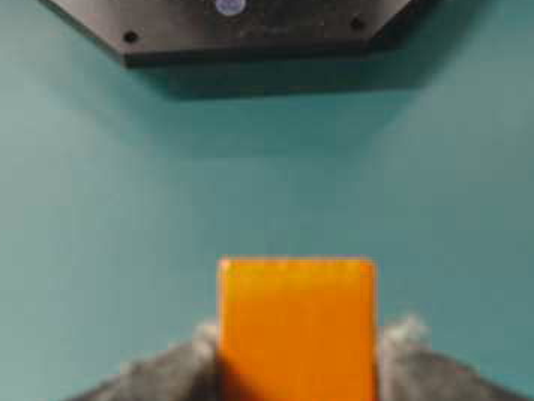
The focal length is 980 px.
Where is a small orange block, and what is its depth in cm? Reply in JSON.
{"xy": [297, 317], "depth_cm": 14.5}
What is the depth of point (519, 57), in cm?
33.1
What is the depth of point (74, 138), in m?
0.321
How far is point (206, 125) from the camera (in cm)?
32.2
